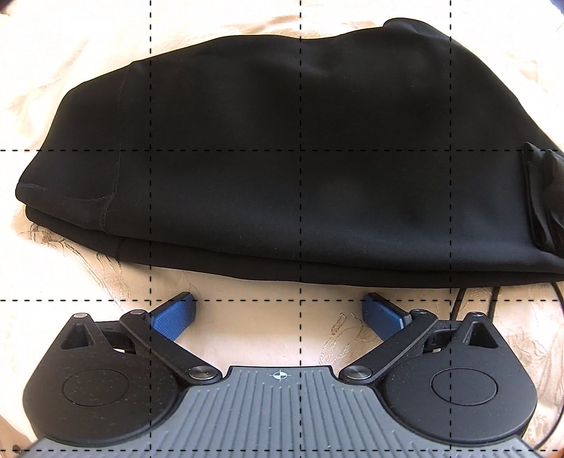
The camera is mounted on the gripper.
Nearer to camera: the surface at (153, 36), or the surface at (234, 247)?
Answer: Pretty sure it's the surface at (234, 247).
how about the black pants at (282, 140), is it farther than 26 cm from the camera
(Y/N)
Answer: N
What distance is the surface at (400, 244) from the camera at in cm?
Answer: Maybe 12.5 cm.
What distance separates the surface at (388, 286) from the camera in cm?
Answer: Its depth is about 13.1 cm.
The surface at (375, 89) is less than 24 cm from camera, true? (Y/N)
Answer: Y
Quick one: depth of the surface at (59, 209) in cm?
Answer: Maybe 14.0 cm.
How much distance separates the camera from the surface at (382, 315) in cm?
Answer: Its depth is about 10.4 cm.
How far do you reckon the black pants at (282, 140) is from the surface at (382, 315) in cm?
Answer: Looks like 10.5 cm.
